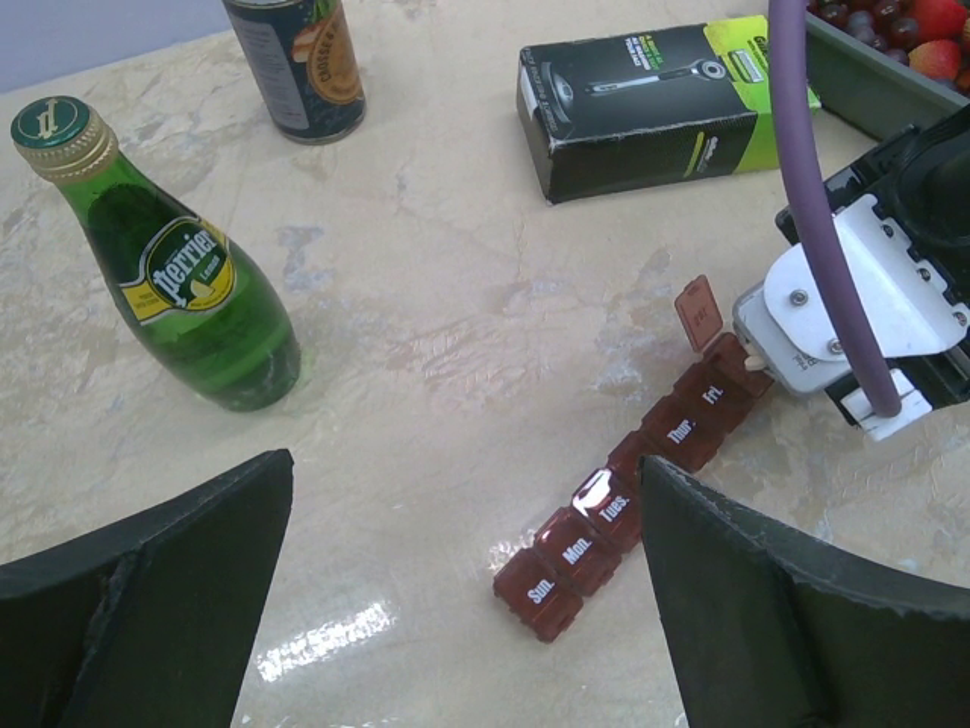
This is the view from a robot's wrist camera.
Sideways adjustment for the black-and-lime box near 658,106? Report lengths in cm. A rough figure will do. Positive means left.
-12
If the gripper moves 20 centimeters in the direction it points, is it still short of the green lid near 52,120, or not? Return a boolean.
false
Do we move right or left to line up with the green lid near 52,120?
left
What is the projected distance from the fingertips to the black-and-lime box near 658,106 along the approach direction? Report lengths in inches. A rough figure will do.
12
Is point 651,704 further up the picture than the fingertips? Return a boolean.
false
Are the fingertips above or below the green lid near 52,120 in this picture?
below
